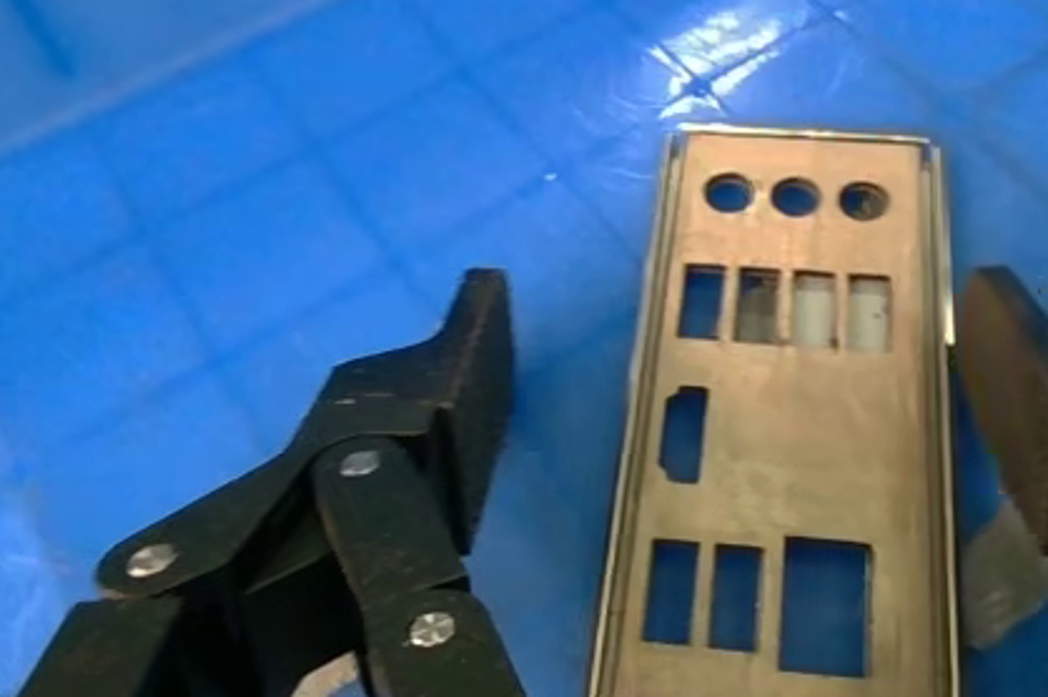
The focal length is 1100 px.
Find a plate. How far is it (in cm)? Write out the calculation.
Location: (773, 457)
Edge pixels: (623, 460), (951, 455)
Size in the image = √((951 − 623)² + (460 − 455)²) = 328 px
Physical size ≈ 5.5 cm
Depth = focal length × physical size / size in the image = 1100 × 5.5 / 328 = 18.4 cm
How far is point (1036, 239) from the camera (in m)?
0.212
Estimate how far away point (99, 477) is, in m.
0.196
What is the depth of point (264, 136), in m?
0.248
